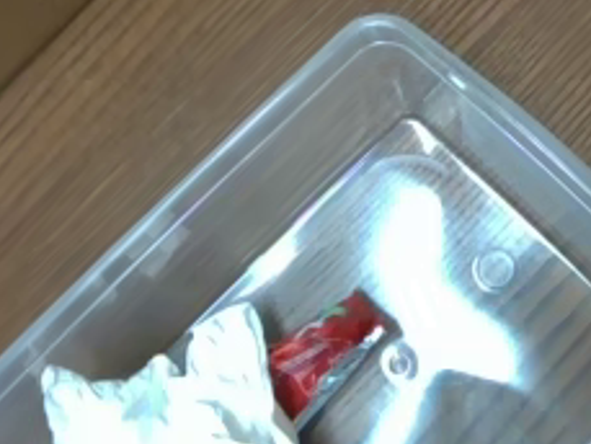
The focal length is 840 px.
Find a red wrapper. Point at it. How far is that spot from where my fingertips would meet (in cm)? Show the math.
Where the fingertips would meet: pixel (349, 436), depth ≈ 9.5 cm
Red wrapper: pixel (321, 352), depth ≈ 33.8 cm
Forward = object depth - fingertip depth = 33.8 - 9.5 = 24.3 cm
Right of the fingertips ≈ -1.2 cm
Down from the fingertips ≈ 5.5 cm
Distance = √(forward² + right² + down²) = √(24.3² + (-1.2)² + 5.5²) = 24.9 cm
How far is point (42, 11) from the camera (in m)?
0.43
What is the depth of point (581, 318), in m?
0.36
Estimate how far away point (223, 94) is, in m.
0.42
